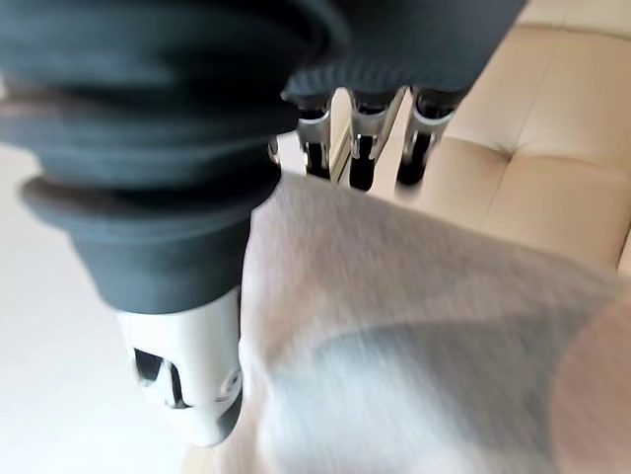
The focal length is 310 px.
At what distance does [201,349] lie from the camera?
60 millimetres

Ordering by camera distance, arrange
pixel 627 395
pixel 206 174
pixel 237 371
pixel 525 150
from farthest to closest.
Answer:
1. pixel 525 150
2. pixel 627 395
3. pixel 237 371
4. pixel 206 174

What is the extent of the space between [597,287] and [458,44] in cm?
10.5

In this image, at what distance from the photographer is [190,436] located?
2.90 inches

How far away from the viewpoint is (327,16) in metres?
0.05

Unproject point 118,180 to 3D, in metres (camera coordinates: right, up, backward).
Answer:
(-0.025, 0.010, -0.043)

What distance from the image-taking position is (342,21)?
0.153ft

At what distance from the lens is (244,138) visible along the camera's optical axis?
46 millimetres

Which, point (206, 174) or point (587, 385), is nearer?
point (206, 174)

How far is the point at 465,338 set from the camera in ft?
0.40

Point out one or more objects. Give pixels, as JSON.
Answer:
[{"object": "grey cloth", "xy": [414, 327]}]

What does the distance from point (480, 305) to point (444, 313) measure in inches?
0.51

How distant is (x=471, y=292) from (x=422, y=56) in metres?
0.09

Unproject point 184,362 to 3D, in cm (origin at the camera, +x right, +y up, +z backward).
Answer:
(-2.3, -2.2, -6.0)

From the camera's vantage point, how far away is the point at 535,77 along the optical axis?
1.664 ft

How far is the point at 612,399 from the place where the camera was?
10.1cm

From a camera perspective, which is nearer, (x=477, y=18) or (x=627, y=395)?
(x=477, y=18)
